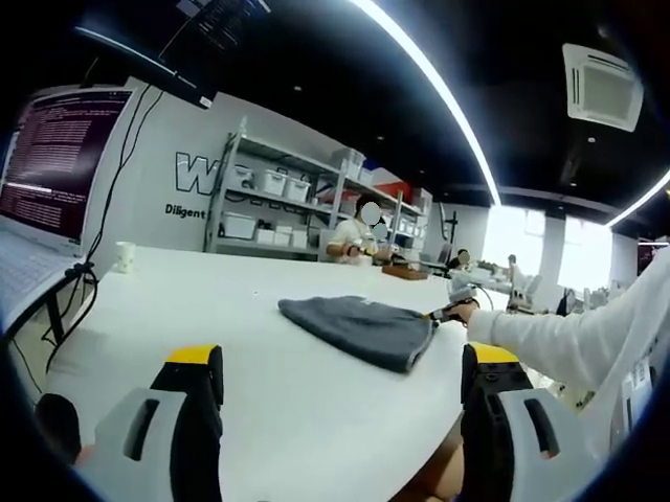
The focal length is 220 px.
Please compute the straight-line distance between pixel (512, 213) and the white table at (208, 304). A rough figure will do.
=> 6.9 metres.
Please compute the straight-line distance between the person at (356, 235) and pixel (432, 120). A rough figure will do.
=> 2.2 metres.
Please compute the straight-line distance between pixel (421, 302) and the folded dark grey towel at (356, 326). A rough figure will do.
=> 0.5 metres.
Please compute the straight-line distance between pixel (343, 427) and pixel (261, 153). A rough figure will do.
=> 2.8 metres.
Please compute the straight-line distance between pixel (383, 99) and pixel (490, 177). A rough figure will do.
=> 2.6 metres.
If I'm looking through this camera, how far away is the person at (356, 235)? A rough figure will do.
=> 1.9 metres.
How far is pixel (261, 153) from me, looking through this camera? A rough figure will do.
=> 2.5 metres.
